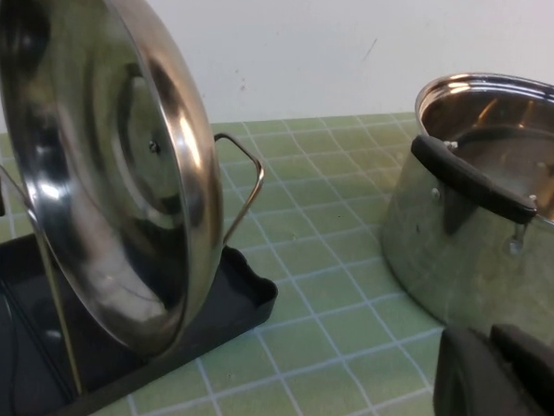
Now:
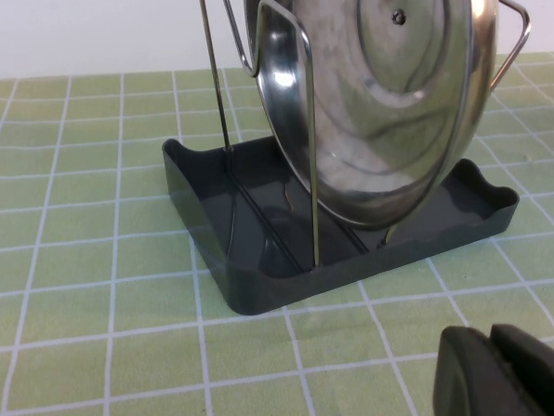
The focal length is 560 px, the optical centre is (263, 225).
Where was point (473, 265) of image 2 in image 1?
[238, 361]
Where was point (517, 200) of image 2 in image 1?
[275, 294]
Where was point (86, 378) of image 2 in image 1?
out of view
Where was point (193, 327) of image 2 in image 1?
out of view
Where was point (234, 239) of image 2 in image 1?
out of view
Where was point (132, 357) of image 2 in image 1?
out of view
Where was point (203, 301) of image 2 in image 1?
out of view
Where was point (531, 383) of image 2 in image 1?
on the gripper
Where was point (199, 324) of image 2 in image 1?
out of view
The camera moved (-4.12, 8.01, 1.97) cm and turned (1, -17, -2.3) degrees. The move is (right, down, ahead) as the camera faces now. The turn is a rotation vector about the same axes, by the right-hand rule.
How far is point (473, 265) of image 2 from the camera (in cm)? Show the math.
Match in image 1: (238, 361)
Lens distortion: small
Corrected for the turn = (238, 361) rotated by (-1, 17, 2.3) degrees = (402, 378)
Disparity in y = 378 - 265 = 113 px
Pixels from centre = 378 - 225 = 153 px
Depth = (focal length * move down - pixels from centre * move ahead) / disparity = (560 * 8.01 - 153 * 1.97) / 113 = (4485.6 - 301.41) / 113 = 4184.19 / 113 = 37.0 cm
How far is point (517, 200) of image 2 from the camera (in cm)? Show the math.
Match in image 1: (275, 294)
Lens distortion: small
Corrected for the turn = (275, 294) rotated by (-1, 17, 2.3) degrees = (444, 312)
Disparity in y = 312 - 200 = 112 px
Pixels from centre = 312 - 225 = 87 px
Depth = (focal length * move down - pixels from centre * move ahead) / disparity = (560 * 8.01 - 87 * 1.97) / 112 = (4485.6 - 171.39) / 112 = 4314.21 / 112 = 38.5 cm
